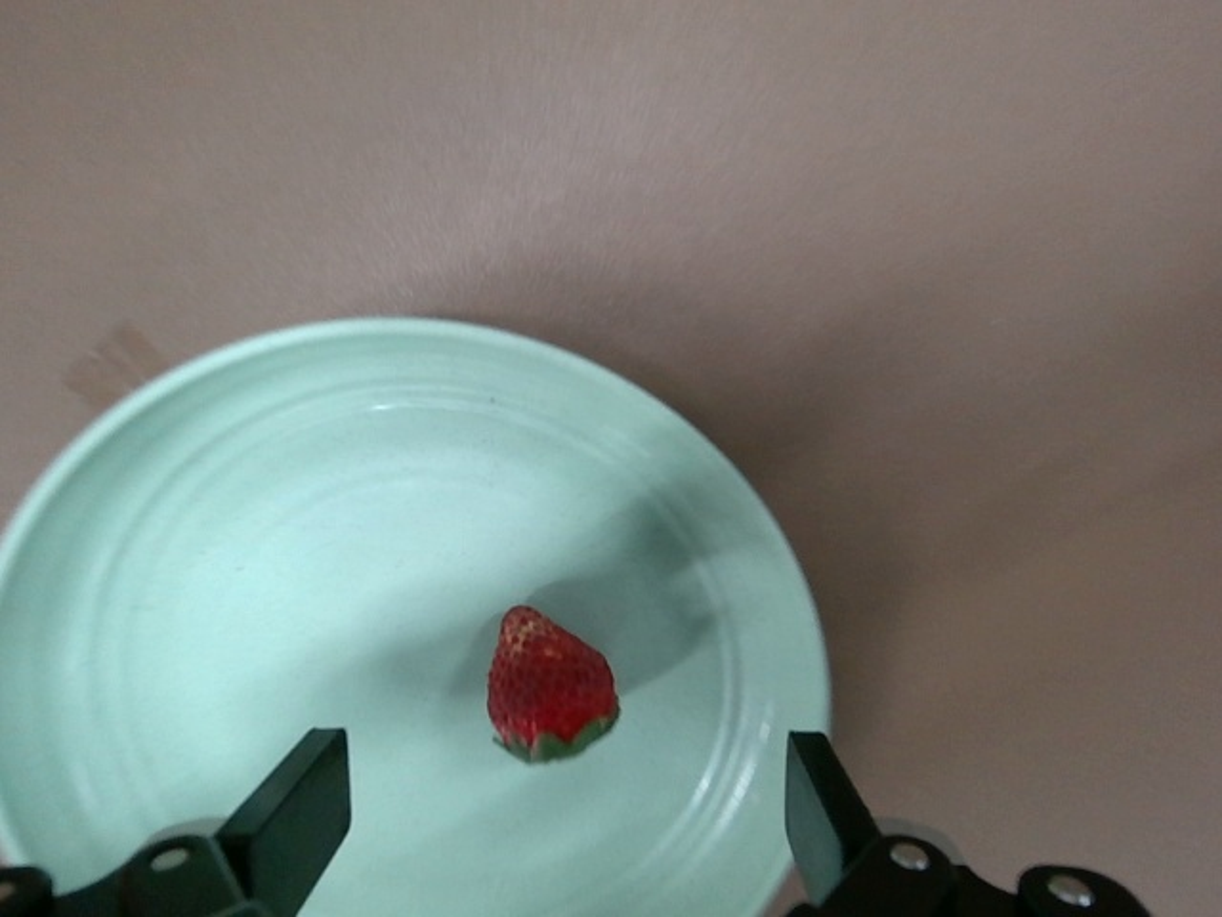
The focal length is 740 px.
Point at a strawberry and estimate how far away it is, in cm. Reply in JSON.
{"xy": [554, 702], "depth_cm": 16.7}
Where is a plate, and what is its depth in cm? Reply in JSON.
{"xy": [291, 539], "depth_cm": 18.1}
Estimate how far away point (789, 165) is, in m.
0.174
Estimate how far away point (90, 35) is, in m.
0.161
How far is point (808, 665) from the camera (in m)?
0.174
